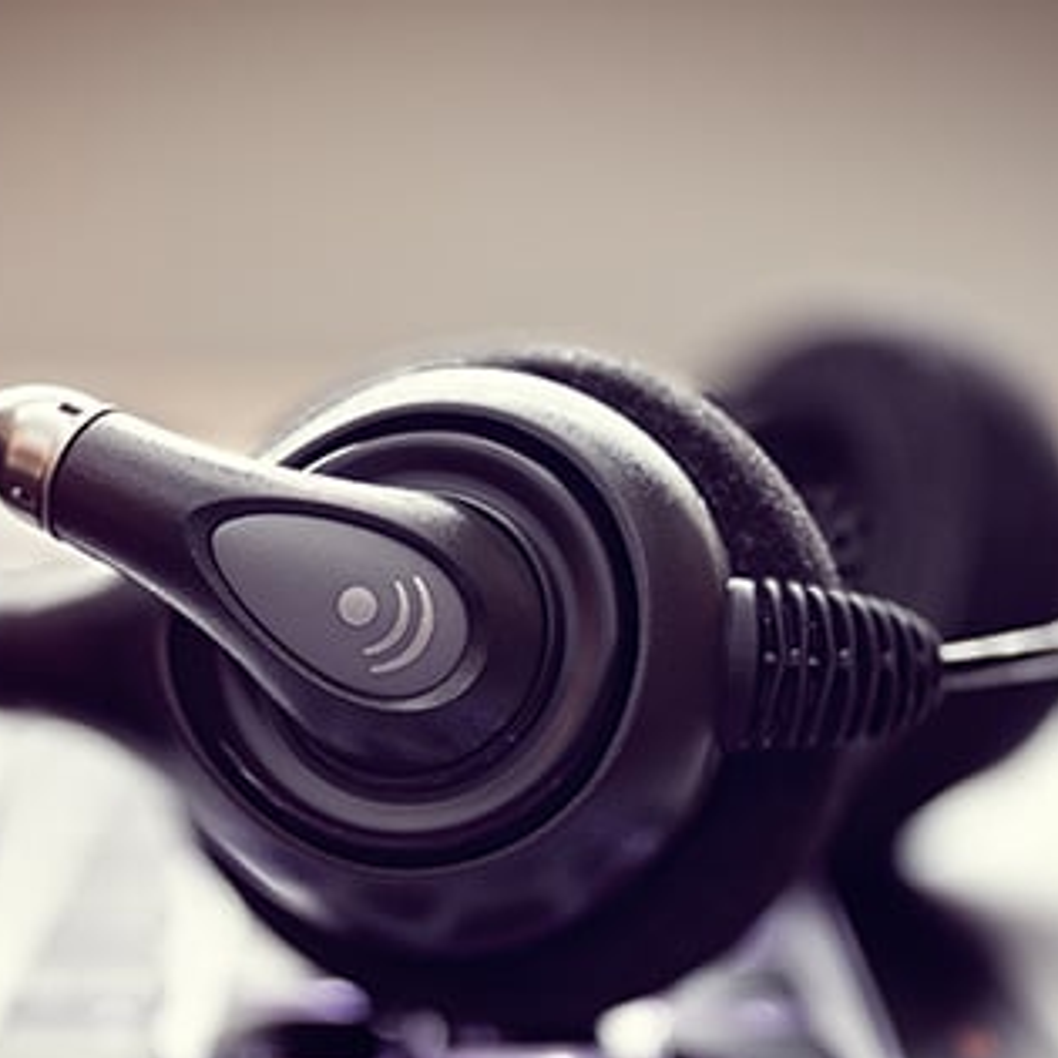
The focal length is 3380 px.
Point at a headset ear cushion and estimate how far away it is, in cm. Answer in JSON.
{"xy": [925, 529], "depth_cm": 32.0}
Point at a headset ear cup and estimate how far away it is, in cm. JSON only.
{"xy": [730, 814], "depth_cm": 28.0}
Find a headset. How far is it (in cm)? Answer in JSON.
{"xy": [448, 629], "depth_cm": 26.8}
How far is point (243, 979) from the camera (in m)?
0.310
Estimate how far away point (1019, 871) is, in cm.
33.9
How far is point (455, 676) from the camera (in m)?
0.269
